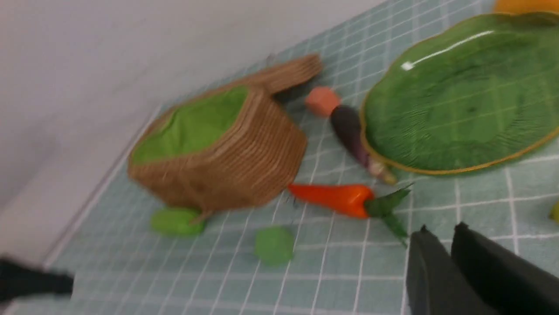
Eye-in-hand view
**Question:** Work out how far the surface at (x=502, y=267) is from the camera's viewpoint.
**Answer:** The distance from the camera to the surface at (x=502, y=267) comes out to 9 centimeters.

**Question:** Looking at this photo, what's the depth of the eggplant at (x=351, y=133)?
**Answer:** Looking through the camera, the eggplant at (x=351, y=133) is about 51 centimeters away.

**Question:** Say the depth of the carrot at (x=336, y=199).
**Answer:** The depth at the carrot at (x=336, y=199) is 45 centimeters.

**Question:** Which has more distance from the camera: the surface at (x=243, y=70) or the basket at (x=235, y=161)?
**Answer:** Between the surface at (x=243, y=70) and the basket at (x=235, y=161), the one that lies farther from the camera is the surface at (x=243, y=70).

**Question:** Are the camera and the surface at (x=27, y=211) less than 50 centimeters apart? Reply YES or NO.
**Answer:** NO.

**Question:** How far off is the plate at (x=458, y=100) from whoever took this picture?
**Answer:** Along the camera's viewing axis, the plate at (x=458, y=100) is 48 centimeters out.

